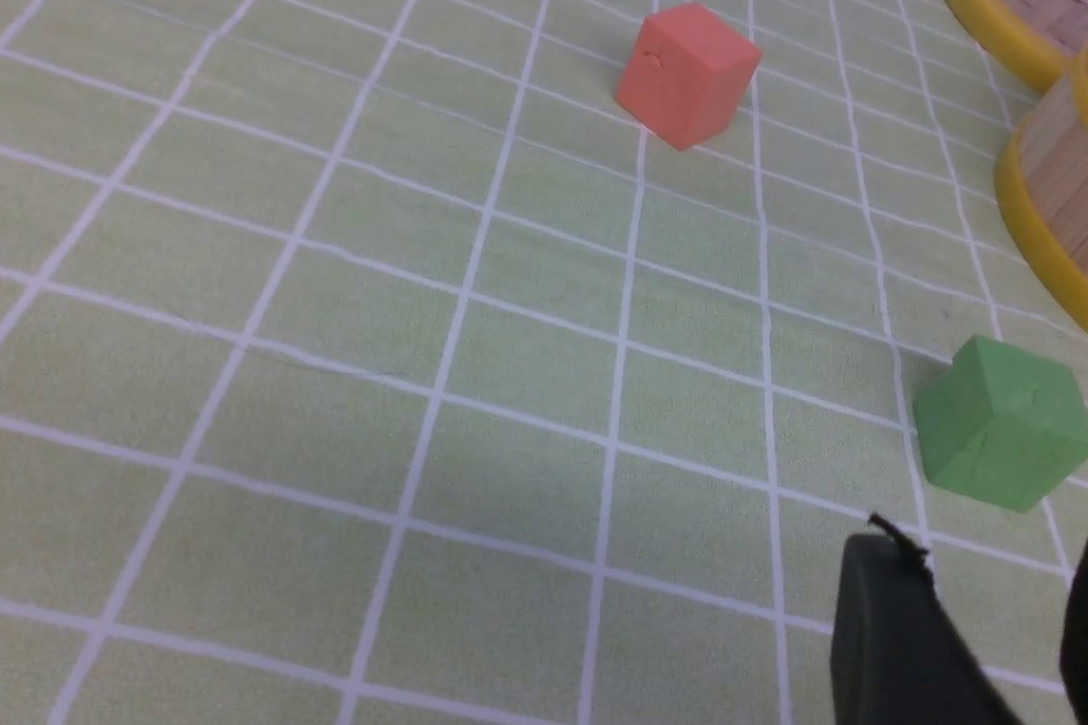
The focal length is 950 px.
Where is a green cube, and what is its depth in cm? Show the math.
Position in the image: (1001, 420)
Endpoints: (979, 500), (1028, 352)
Span in the image = sqrt((1028 - 979)^2 + (500 - 352)^2) = 156 px
Physical span ≈ 4.7 cm
Distance = focal length * physical span / span in the image = 950 * 4.7 / 156 = 28.6 cm
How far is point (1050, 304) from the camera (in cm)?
38.7
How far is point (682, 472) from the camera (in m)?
0.259
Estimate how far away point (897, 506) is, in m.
0.280
